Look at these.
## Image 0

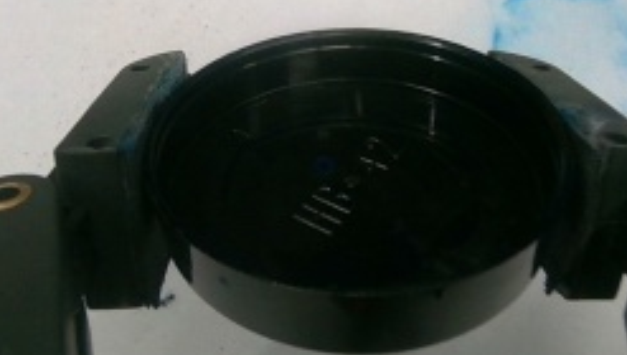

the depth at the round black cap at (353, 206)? 0.096 meters
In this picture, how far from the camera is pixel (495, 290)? 0.072 meters
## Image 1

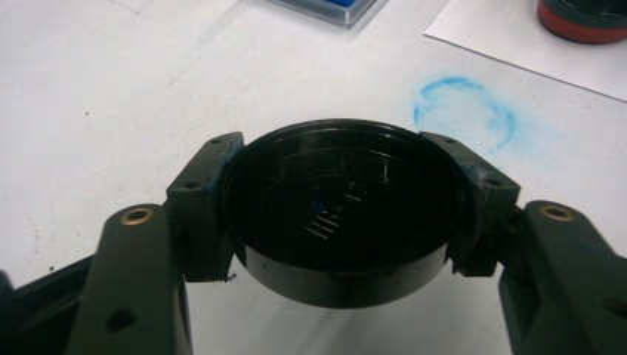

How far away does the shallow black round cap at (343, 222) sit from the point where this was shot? 0.094 meters
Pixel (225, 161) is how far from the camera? 0.089 meters
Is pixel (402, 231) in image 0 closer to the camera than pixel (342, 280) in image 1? no
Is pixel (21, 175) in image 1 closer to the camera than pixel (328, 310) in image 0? no
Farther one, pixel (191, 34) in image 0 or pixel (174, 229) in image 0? pixel (191, 34) in image 0
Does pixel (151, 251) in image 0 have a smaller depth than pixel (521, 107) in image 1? yes
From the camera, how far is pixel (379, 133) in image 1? 0.100 meters
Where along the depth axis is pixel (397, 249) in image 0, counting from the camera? 0.090 meters
